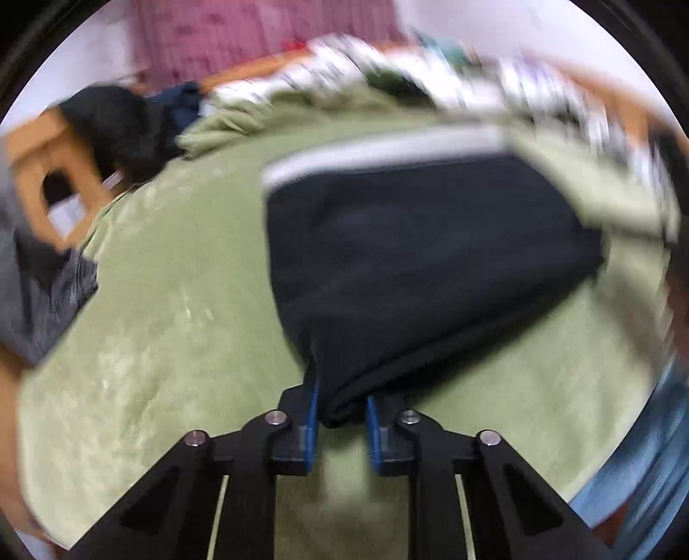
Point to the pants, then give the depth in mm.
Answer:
[431,267], 151 mm

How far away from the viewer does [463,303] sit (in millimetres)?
129

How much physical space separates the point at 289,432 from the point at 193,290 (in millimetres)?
200

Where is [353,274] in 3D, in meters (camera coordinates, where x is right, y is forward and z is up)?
(0.008, 0.162, 0.015)

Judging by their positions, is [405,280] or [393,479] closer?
[393,479]

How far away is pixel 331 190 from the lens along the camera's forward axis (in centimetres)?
23.1

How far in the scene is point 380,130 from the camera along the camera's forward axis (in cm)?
53.6

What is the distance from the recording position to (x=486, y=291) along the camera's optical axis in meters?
0.132

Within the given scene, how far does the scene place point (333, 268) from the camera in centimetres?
17.1

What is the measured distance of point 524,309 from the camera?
0.136 metres

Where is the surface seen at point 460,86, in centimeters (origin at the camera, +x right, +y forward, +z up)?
(37.7, 56.4, 66.3)

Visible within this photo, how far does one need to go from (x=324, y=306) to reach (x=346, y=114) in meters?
0.730

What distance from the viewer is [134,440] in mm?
125

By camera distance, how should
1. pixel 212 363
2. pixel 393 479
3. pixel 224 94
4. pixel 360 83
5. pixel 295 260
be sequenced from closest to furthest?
1. pixel 393 479
2. pixel 212 363
3. pixel 295 260
4. pixel 360 83
5. pixel 224 94

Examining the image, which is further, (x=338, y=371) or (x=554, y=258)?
(x=554, y=258)

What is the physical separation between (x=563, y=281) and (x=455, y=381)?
11.1 centimetres

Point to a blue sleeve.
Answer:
[637, 496]

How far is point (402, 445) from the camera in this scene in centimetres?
7.1

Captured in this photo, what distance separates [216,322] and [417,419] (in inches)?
6.70
